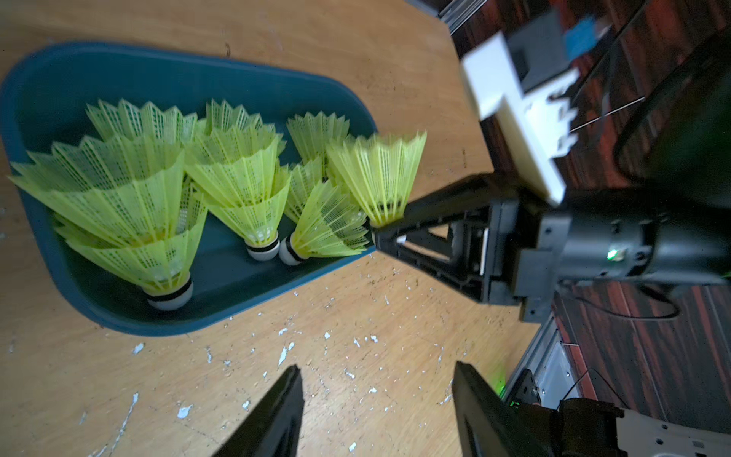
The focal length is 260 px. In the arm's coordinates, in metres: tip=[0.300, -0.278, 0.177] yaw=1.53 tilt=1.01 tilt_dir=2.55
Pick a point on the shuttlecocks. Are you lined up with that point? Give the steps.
Shuttlecocks: at (130, 197)
Going straight down, the gripper lands at: (244, 348)
Offset right in the image ≈ -0.086 m
Offset up in the image ≈ 0.069 m
Image right, in the arm's axes = (cos(yaw), sin(yaw)) = (cos(1.53), sin(1.53)) = (0.041, 0.999)
Image up, in the arm's axes = (-sin(yaw), cos(yaw)) = (-0.999, 0.041)
Move = offset right * image right + offset up * image up = -0.086 * (0.041, 0.999) + 0.069 * (-0.999, 0.041) = (-0.072, -0.083) m
Target = tip + move = (0.300, -0.278) + (-0.072, -0.083) = (0.228, -0.361) m
Distance to move = sqrt((-0.072)^2 + (-0.083)^2) = 0.110 m
Lined up (within 0.02 m)? 0.110 >= 0.02, so no
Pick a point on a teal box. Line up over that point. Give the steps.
Teal box: at (118, 67)
Going straight down, the gripper lands at: (244, 348)
Offset right in the image ≈ -0.112 m
Offset up in the image ≈ 0.157 m
Image right, in the arm's axes = (cos(yaw), sin(yaw)) = (cos(1.53), sin(1.53)) = (0.041, 0.999)
Image up, in the arm's axes = (-sin(yaw), cos(yaw)) = (-0.999, 0.041)
Move = offset right * image right + offset up * image up = -0.112 * (0.041, 0.999) + 0.157 * (-0.999, 0.041) = (-0.161, -0.105) m
Target = tip + move = (0.300, -0.278) + (-0.161, -0.105) = (0.139, -0.383) m
Distance to move = sqrt((-0.161)^2 + (-0.105)^2) = 0.192 m
Already lined up (within 0.02 m)? 0.192 >= 0.02, so no
